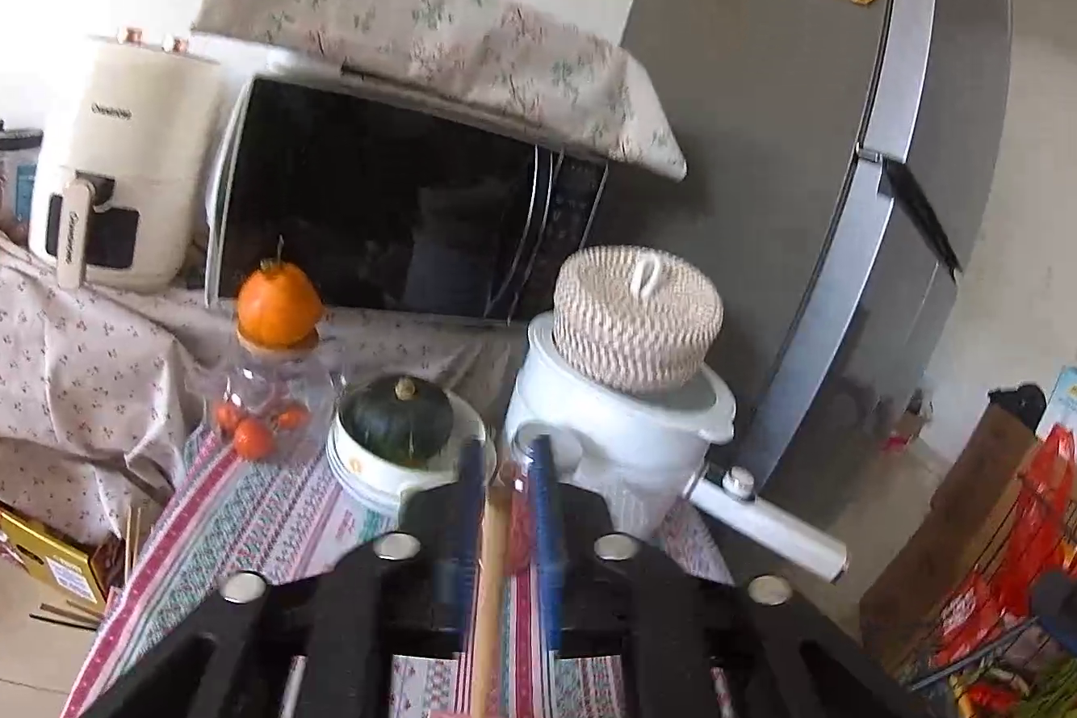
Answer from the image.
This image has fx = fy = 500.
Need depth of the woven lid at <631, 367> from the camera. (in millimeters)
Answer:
Approx. 413 mm.
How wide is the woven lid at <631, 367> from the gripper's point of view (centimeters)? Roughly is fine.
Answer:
Approx. 15 cm.
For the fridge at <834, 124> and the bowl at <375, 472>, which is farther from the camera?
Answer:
The fridge.
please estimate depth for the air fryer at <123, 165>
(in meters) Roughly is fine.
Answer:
Approx. 0.40 m.
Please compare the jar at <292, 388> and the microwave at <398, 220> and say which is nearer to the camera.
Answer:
The jar.
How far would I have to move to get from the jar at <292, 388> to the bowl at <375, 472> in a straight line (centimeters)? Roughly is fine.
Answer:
Approx. 13 cm.
